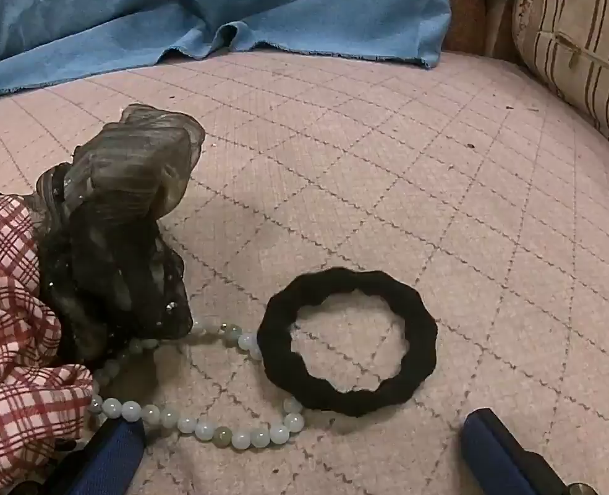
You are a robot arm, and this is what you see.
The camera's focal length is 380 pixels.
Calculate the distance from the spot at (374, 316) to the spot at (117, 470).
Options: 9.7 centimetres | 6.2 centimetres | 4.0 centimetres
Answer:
9.7 centimetres
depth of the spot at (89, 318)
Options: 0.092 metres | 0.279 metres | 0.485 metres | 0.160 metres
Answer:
0.092 metres
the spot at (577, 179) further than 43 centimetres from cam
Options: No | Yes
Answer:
No
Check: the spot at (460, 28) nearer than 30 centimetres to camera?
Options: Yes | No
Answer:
No
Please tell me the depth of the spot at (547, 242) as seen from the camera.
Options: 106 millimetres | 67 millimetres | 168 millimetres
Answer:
168 millimetres
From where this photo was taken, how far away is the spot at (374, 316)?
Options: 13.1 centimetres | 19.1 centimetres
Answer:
13.1 centimetres
